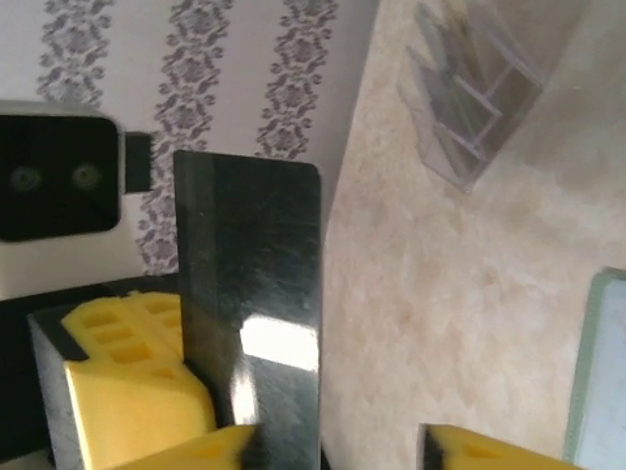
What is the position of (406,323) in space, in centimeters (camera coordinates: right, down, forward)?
(7.9, 7.5, 42.9)

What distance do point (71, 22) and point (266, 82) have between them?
0.24m

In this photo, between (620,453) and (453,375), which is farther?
(453,375)

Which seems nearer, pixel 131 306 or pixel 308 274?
pixel 308 274

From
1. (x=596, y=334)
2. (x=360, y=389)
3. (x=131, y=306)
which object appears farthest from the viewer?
(x=360, y=389)

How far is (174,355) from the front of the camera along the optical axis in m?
0.14

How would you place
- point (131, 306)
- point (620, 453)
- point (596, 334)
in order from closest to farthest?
point (131, 306), point (620, 453), point (596, 334)

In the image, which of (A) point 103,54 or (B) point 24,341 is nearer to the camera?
(B) point 24,341

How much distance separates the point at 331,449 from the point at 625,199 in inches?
16.18

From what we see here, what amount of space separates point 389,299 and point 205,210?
14.73 inches

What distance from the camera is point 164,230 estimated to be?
70.0 centimetres

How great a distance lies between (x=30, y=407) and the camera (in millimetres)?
169

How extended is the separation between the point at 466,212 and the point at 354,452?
26.5cm

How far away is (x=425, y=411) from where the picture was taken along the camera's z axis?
0.38 m

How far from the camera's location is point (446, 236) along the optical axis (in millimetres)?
390

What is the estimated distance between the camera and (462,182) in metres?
0.36

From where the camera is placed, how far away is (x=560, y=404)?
0.26 metres

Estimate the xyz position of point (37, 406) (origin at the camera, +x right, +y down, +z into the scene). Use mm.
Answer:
(-91, 56, 170)

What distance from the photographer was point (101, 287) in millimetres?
182

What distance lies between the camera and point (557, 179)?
0.936ft

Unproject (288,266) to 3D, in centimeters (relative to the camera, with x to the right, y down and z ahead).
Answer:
(-0.4, 0.6, 9.3)

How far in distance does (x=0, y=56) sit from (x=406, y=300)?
1.763 ft

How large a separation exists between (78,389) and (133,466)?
5.9 cm
